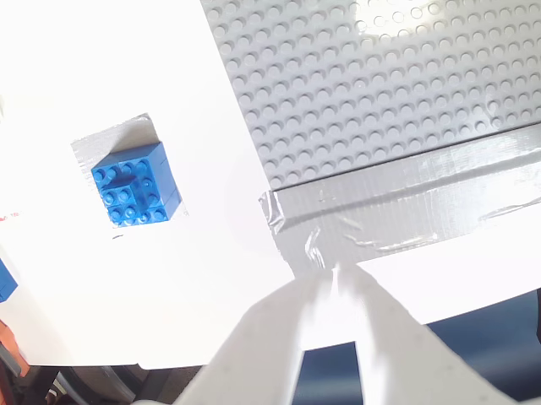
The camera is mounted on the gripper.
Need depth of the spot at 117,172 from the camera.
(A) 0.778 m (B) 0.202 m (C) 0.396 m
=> (B) 0.202 m
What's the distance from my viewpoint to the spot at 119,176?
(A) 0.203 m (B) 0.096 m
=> (A) 0.203 m
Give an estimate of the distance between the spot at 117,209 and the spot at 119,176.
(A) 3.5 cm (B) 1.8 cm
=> (B) 1.8 cm
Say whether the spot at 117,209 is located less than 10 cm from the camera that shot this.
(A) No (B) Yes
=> (A) No
